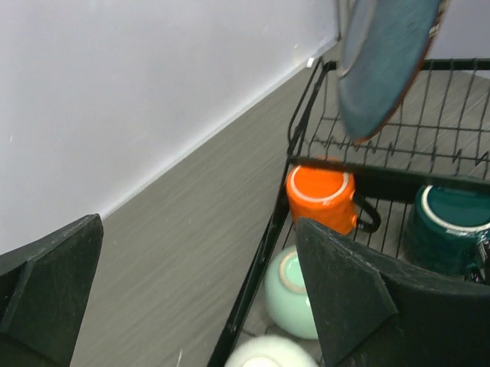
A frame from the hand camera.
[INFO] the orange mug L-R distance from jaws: 15.0cm right
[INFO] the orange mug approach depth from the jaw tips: 16.2cm
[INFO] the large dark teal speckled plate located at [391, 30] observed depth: 24.2cm
